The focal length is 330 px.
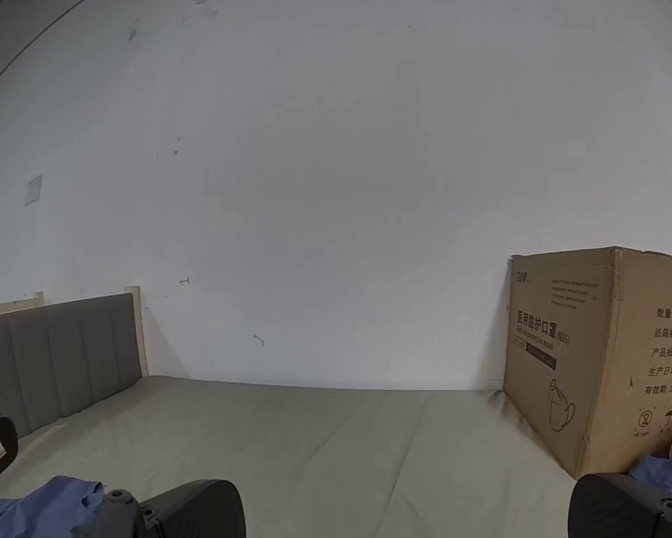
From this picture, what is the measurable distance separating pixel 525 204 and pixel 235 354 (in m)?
1.229

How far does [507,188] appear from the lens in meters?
1.053

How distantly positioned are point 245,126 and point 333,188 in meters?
0.468

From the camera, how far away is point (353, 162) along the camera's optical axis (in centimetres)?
115.8

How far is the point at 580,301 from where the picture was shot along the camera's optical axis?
1.846 ft

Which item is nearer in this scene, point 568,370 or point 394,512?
point 394,512

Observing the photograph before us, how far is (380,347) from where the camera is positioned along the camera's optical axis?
113.3cm

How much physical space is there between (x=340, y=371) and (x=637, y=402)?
3.121ft

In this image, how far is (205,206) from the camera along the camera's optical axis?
4.158ft

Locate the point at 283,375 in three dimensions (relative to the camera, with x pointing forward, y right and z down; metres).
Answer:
(1.201, -0.211, 0.395)

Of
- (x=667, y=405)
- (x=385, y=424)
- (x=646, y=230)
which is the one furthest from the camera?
(x=646, y=230)

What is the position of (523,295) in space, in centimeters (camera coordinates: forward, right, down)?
(90.7, 58.2, 6.8)

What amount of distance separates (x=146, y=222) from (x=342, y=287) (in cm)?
92.4

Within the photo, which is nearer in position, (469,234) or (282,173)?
(469,234)

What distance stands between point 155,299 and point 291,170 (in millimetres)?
778

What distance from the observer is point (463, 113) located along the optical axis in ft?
3.557

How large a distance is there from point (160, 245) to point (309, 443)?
1.039 m

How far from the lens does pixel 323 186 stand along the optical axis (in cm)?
117.7

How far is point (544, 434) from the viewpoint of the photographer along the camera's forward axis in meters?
0.647

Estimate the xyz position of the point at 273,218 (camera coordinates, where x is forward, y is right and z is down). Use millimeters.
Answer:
(1211, -231, -187)

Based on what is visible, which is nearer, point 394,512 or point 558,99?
point 394,512

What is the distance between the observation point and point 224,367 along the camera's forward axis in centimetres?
124.8

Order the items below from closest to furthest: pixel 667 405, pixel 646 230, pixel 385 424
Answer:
pixel 667 405
pixel 385 424
pixel 646 230
